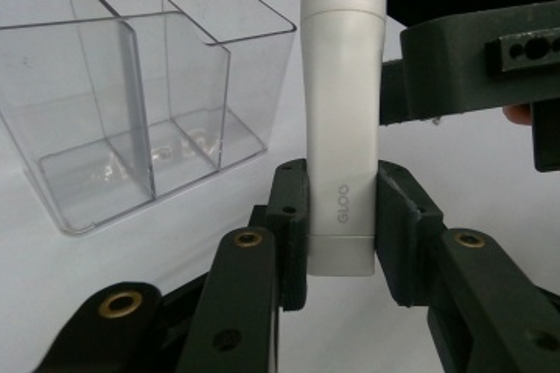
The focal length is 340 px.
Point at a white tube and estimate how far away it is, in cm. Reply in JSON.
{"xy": [341, 22], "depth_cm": 8.4}
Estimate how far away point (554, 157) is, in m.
0.137
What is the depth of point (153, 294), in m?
0.060
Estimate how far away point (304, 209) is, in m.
0.081
